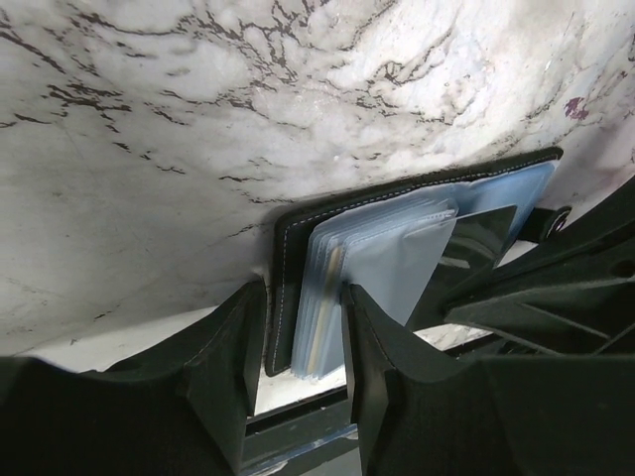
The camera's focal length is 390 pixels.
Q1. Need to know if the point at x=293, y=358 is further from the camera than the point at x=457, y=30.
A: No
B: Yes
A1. B

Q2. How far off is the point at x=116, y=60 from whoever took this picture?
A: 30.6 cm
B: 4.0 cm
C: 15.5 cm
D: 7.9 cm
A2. D

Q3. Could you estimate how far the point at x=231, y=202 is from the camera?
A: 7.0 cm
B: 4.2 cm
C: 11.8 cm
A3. C

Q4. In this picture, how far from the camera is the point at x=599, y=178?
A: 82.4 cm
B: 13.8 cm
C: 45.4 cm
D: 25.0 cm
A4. D

